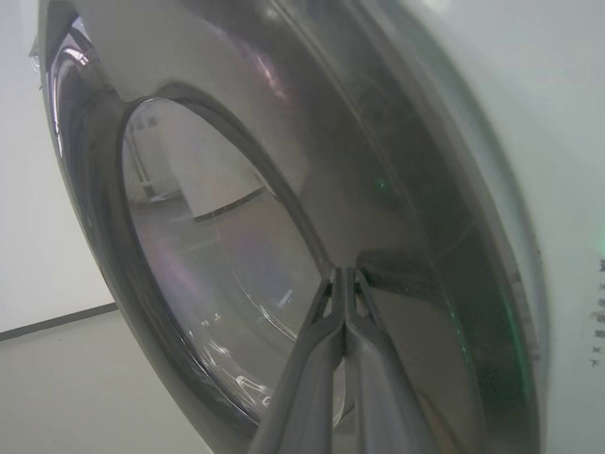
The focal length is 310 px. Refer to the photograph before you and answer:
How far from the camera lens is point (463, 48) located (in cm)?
10.1

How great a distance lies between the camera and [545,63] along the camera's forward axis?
3.37 inches

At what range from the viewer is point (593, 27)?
0.248 ft

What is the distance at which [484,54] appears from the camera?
0.097m

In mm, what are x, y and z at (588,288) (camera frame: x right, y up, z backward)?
(99, -21, -95)

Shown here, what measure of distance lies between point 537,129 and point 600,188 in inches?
1.03

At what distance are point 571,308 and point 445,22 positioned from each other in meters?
0.110

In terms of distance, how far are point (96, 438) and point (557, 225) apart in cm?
109.7

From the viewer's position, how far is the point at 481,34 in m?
0.095

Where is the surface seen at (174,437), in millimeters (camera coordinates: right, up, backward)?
(-312, -511, -733)

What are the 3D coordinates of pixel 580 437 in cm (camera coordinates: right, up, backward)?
(11.9, -9.1, -11.1)

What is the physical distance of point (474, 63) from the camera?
10.0 centimetres

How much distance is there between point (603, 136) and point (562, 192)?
0.062 feet

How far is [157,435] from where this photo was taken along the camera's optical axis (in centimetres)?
75.7

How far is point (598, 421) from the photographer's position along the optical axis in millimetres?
103

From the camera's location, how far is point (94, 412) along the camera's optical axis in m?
0.835
